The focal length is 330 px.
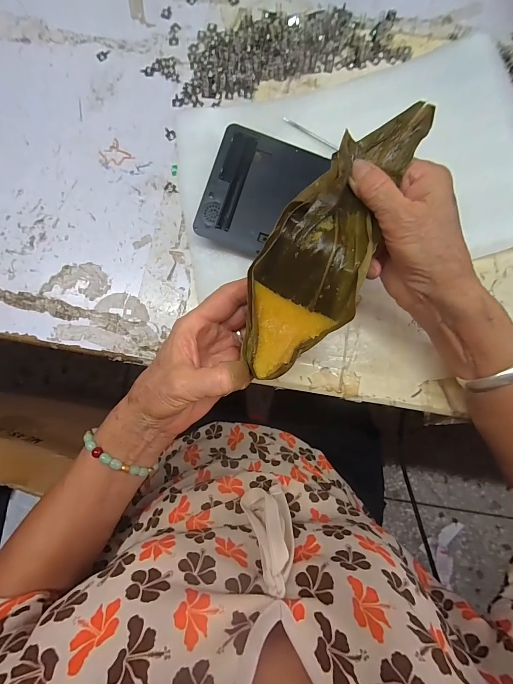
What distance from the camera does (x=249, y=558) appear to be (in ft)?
0.745

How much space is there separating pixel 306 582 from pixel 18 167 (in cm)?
43.9

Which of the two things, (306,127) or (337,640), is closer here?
(337,640)

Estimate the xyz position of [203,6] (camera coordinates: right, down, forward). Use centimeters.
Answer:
(-5.6, -35.4, 34.9)

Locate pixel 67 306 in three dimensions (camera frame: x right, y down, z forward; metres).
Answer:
(-0.179, -0.034, 0.313)

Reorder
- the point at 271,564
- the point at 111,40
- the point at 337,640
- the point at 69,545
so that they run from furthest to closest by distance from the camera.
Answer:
the point at 111,40 > the point at 69,545 > the point at 271,564 > the point at 337,640

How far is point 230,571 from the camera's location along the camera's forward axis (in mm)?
213

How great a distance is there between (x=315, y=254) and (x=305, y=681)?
0.233m

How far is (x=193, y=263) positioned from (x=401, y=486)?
3.411 ft

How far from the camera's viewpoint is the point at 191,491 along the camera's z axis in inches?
12.26

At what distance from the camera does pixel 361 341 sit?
12.03 inches

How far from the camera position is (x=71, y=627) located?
173 mm

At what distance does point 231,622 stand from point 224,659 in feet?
0.067

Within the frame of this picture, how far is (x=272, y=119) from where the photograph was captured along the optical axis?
32.4 centimetres

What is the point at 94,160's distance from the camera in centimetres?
32.9

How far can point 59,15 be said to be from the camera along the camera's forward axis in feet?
1.144

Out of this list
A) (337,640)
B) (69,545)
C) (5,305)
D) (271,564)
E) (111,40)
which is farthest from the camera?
(111,40)

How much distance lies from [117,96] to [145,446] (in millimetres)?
344

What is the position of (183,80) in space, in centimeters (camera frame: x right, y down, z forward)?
(-7.5, -26.7, 33.8)

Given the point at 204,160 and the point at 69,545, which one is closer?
the point at 69,545

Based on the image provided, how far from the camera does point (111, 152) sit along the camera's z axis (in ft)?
1.083

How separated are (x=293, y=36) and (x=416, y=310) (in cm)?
30.8

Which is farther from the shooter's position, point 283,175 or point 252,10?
point 252,10
